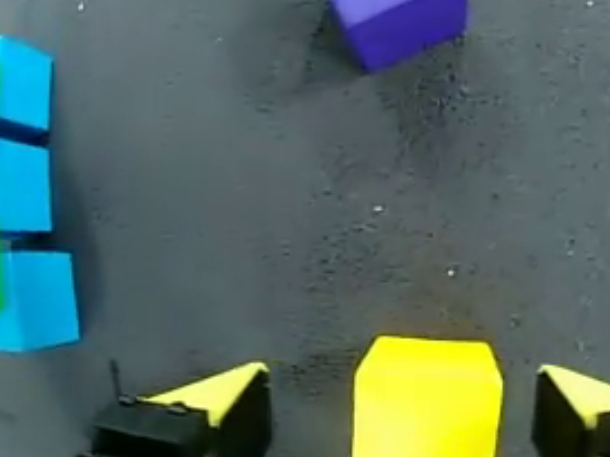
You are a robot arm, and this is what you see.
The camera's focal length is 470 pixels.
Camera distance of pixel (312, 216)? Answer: 12.7 centimetres
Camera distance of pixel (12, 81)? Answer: 13.7 centimetres
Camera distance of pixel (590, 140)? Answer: 10.5 centimetres
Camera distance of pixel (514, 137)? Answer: 11.1 centimetres
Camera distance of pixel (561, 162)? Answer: 10.8 centimetres
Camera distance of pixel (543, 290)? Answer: 10.9 centimetres
